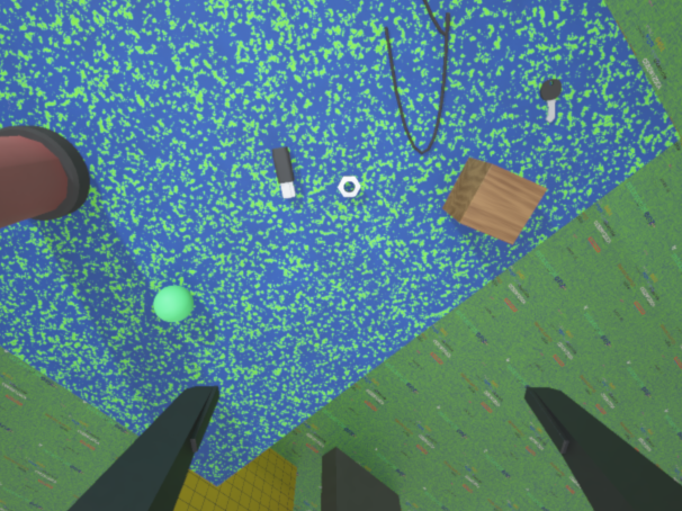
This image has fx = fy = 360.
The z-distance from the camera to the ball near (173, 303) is fifteen inches.
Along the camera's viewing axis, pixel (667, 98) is forty-three inches out.
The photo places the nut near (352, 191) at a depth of fourteen inches.
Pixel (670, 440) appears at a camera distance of sixty-four inches.
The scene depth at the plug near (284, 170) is fourteen inches.
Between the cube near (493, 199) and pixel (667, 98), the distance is forty-nine inches.
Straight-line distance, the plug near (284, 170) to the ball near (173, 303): seven inches.
